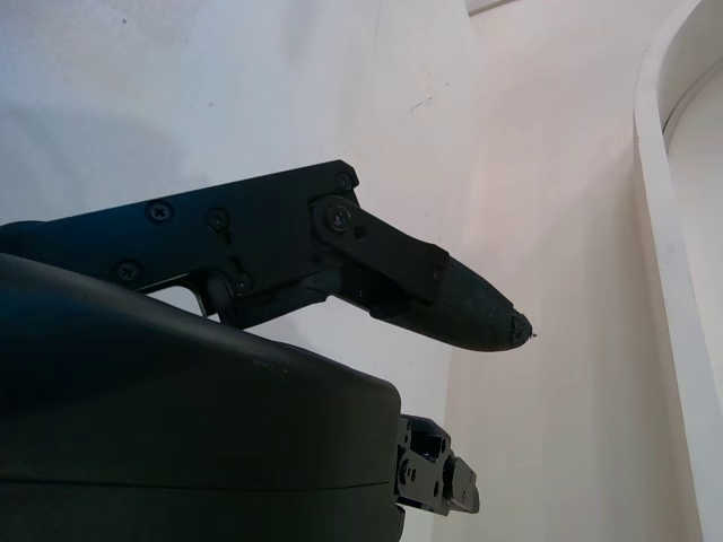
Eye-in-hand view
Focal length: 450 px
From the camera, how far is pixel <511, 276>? 75.9cm
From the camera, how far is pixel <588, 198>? 75.4cm
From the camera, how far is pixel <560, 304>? 69.8cm
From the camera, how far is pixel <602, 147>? 78.5cm
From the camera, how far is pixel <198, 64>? 23.0cm
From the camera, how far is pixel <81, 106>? 17.9cm
